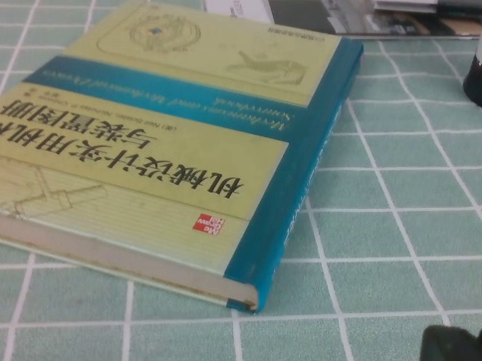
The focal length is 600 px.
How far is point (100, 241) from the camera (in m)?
0.296
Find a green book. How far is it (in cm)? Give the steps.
Pixel: (176, 136)
Edge pixels: (4, 94), (309, 179)
Size in pixels = sqrt((309 - 4)^2 + (179 - 94)^2) = 317 px
True size: about 20.2 cm
Distance = focal length * true size / size in pixels = 600 * 20.2 / 317 = 38.2 cm
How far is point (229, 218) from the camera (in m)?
0.310
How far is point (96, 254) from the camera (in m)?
0.302
